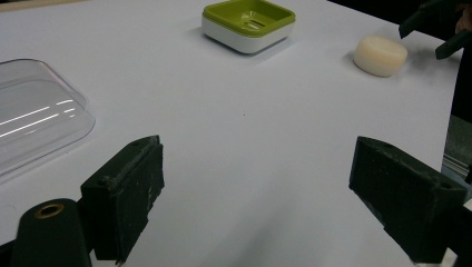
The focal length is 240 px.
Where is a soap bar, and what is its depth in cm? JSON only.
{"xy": [381, 53], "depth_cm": 32.2}
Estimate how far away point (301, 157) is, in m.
0.216
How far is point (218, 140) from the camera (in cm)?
21.3
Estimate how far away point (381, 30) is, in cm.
48.0
